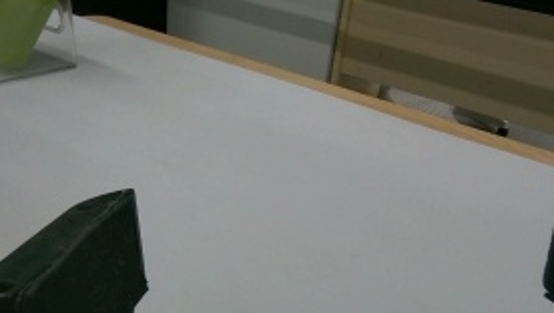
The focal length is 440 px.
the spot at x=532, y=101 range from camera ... 126.6 centimeters
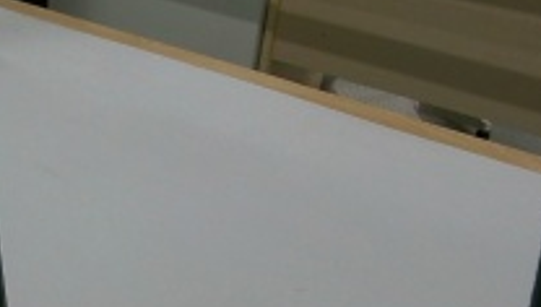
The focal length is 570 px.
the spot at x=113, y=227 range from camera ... 26.1 centimeters
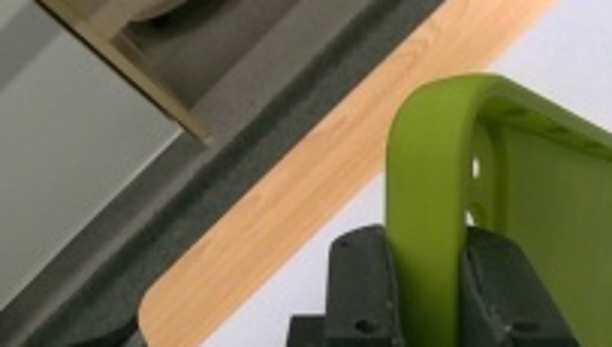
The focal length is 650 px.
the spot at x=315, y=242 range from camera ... 41.2 centimeters
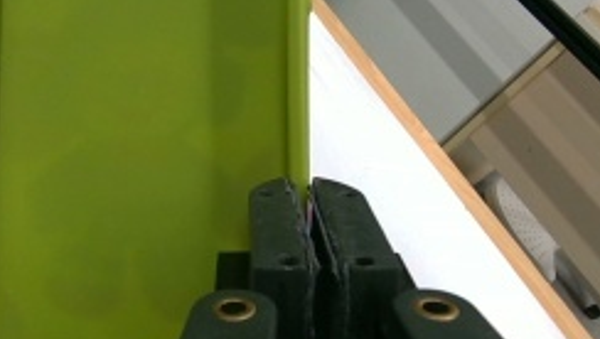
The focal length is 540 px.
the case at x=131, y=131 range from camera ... 11.7 centimeters
